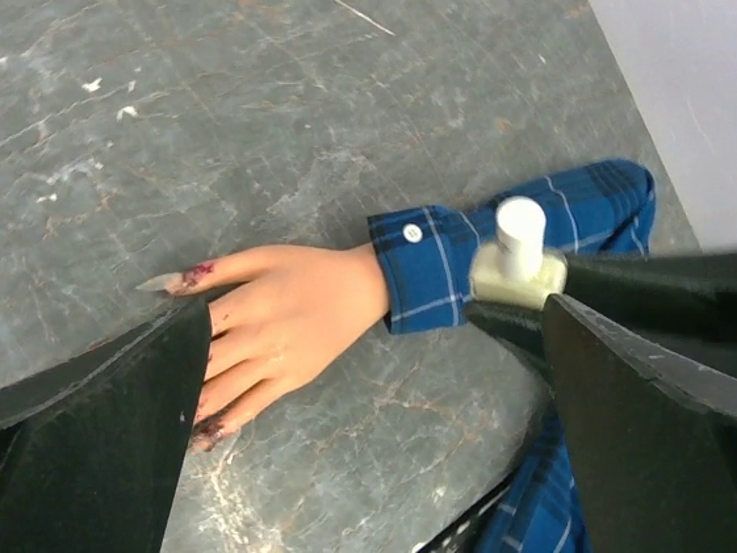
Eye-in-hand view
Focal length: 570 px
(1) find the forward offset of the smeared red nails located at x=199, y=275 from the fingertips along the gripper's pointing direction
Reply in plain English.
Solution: The approach depth from the fingertips to the smeared red nails located at x=199, y=275 is about 0.111 m.
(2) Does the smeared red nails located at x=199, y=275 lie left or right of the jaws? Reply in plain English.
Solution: In the photo, the smeared red nails located at x=199, y=275 is found to the left of the gripper.
